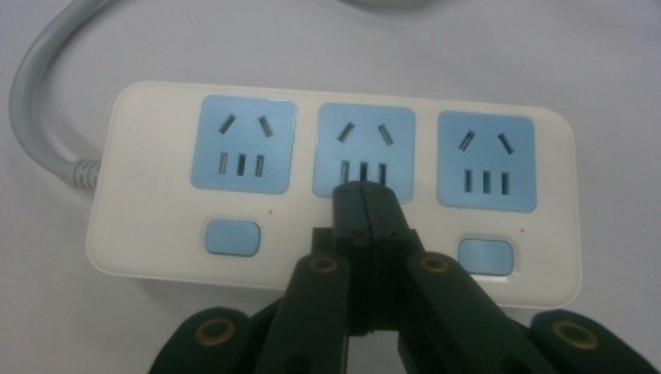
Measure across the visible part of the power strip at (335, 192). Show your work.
Actual span ≈ 16.4 cm
Endpoints: (100, 175), (576, 210)
Apparent span = √((576 − 100)² + (210 − 175)²) = 477 px
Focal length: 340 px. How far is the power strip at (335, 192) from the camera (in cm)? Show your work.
Depth = focal length × actual span / apparent span = 340 × 16.4 / 477 = 11.7 cm
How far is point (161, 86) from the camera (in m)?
0.12
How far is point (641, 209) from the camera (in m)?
0.14
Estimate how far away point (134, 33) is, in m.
0.16
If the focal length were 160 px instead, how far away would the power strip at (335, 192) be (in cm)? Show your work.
Depth = focal length × actual span / apparent span = 160 × 16.4 / 477 = 5.5 cm
